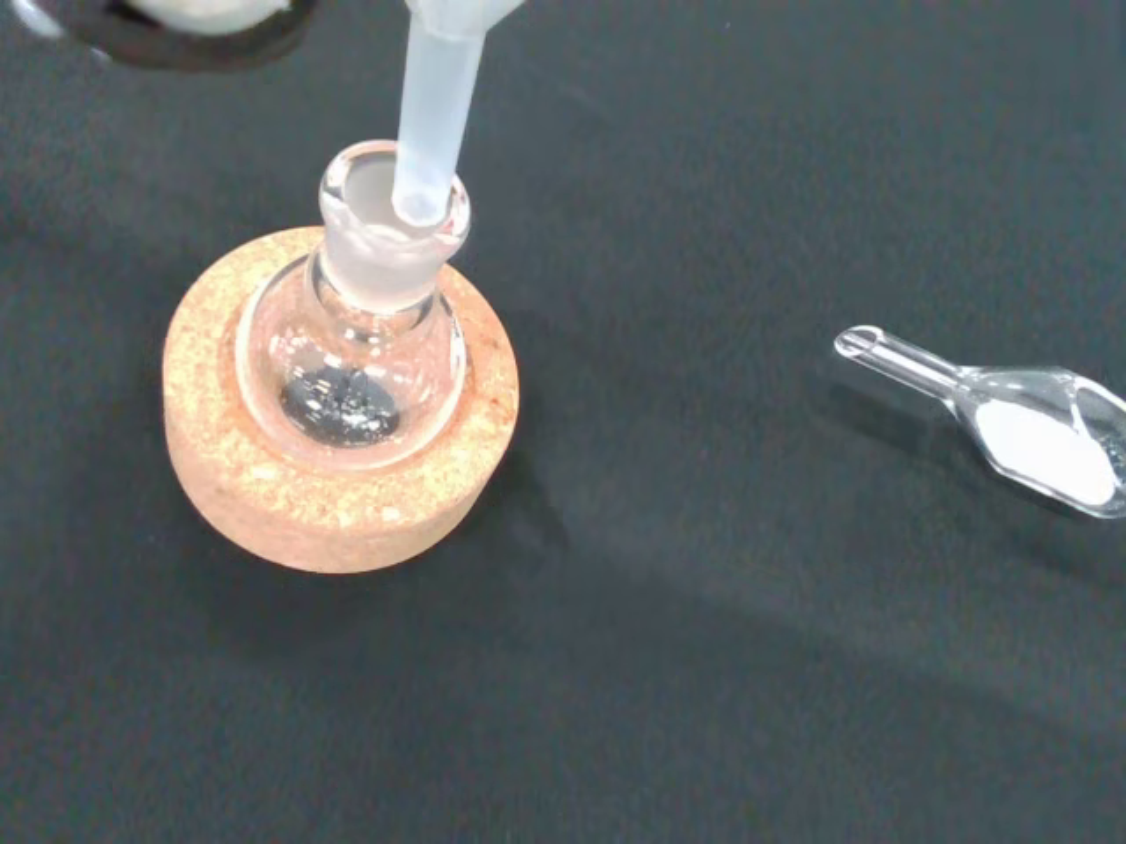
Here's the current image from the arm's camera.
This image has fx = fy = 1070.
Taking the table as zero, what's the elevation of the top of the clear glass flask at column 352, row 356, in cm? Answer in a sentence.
It reaches 8.9 cm.
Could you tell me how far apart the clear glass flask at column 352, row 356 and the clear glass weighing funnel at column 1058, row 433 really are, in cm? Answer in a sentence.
I'd say 22.0 cm.
